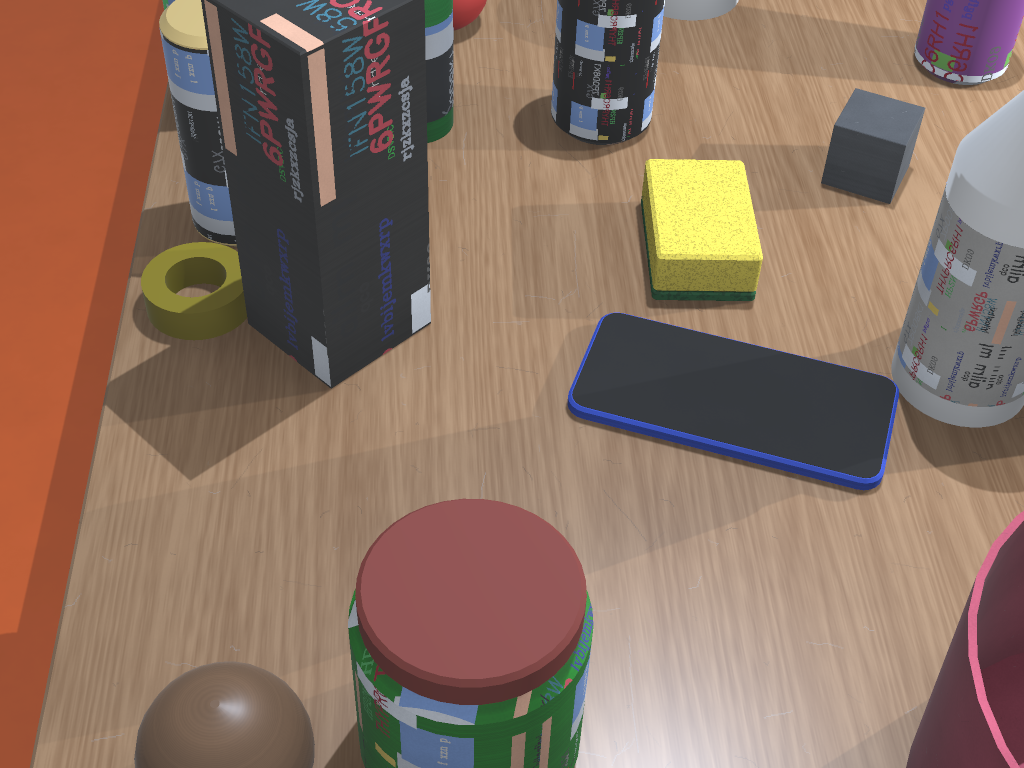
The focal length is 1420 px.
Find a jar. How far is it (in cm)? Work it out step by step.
Location: (470, 641)
Opposite edges: (349, 633), (592, 633)
Apparent size = 592 - 349 = 243 px
Real size ≈ 8.8 cm
Distance = focal length * real size / apparent size = 1420 * 8.8 / 243 = 51.4 cm
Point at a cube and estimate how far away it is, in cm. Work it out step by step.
Location: (872, 145)
Opposite edges: (857, 193), (885, 96)
Apparent size = sqrt((885 - 857)^2 + (193 - 96)^2) = 101 px
Real size ≈ 5.9 cm
Distance = focal length * real size / apparent size = 1420 * 5.9 / 101 = 83.0 cm
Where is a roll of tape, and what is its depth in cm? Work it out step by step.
Location: (194, 310)
Opposite edges: (144, 299), (241, 284)
Apparent size = sqrt((241 - 144)^2 + (299 - 284)^2) = 98 px
Real size ≈ 5.0 cm
Distance = focal length * real size / apparent size = 1420 * 5.0 / 98 = 72.4 cm
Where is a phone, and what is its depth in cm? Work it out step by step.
Location: (737, 400)
Opposite edges: (582, 360), (890, 437)
Apparent size = sqrt((890 - 582)^2 + (437 - 360)^2) = 317 px
Real size ≈ 15.7 cm
Distance = focal length * real size / apparent size = 1420 * 15.7 / 317 = 70.3 cm
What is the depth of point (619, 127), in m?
0.853
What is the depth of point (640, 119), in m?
0.859
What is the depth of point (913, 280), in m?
0.788
